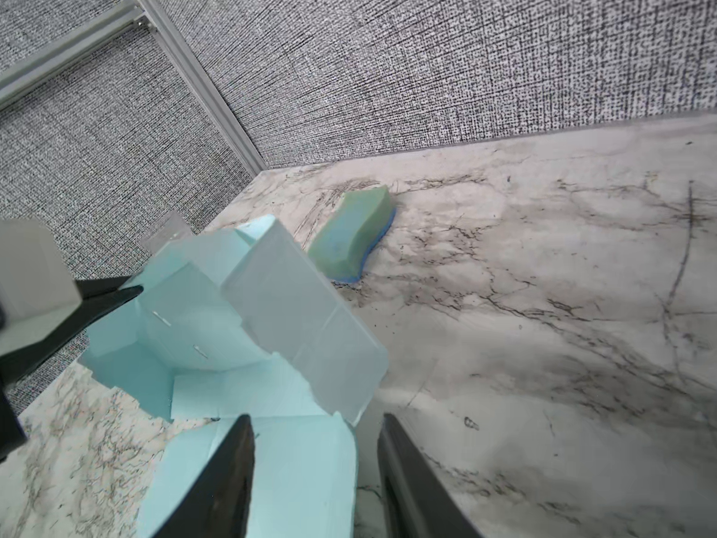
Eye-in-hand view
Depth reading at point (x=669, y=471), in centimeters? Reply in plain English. Point (x=669, y=471) sits about 15.2 centimetres away.
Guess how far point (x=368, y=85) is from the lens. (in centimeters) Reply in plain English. Roughly 45.8 centimetres.
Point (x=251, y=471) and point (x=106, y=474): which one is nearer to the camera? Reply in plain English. That's point (x=251, y=471).
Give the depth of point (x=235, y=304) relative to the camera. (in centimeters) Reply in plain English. Around 11.4 centimetres.
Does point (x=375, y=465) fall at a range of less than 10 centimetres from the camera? Nope.
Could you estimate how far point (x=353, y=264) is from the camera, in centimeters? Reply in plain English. 30.5 centimetres, roughly.
